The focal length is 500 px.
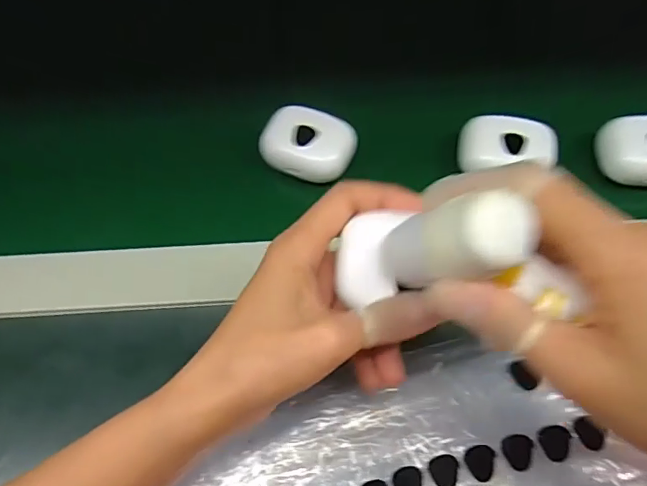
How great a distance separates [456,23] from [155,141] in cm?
55.1

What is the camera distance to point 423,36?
90.9cm

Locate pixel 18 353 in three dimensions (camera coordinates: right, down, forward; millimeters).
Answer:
(-183, 66, 287)

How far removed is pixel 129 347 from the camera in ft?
0.967

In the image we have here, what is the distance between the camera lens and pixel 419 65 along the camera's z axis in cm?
93.1

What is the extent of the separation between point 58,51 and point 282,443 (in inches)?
29.46

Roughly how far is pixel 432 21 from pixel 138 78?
0.507 meters

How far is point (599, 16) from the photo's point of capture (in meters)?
0.805

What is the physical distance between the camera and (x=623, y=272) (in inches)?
6.06

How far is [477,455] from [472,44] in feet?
2.605

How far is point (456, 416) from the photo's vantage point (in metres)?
0.267

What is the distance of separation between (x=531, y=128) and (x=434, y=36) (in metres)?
0.630

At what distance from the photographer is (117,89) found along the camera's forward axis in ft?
2.822

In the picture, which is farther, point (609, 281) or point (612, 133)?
point (612, 133)

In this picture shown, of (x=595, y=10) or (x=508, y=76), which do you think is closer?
(x=595, y=10)

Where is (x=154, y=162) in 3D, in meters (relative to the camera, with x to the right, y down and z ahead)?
(-0.312, -0.147, 0.926)

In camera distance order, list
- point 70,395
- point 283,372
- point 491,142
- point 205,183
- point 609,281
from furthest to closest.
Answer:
point 205,183 → point 491,142 → point 70,395 → point 283,372 → point 609,281

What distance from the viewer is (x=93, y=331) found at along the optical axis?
29.3 centimetres

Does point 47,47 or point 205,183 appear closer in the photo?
point 47,47

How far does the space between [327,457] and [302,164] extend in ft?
0.600

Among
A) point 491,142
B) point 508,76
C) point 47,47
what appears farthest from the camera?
point 508,76

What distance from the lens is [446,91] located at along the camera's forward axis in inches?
36.95

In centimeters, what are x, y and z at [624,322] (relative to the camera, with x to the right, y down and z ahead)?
(8.9, 2.4, 15.2)
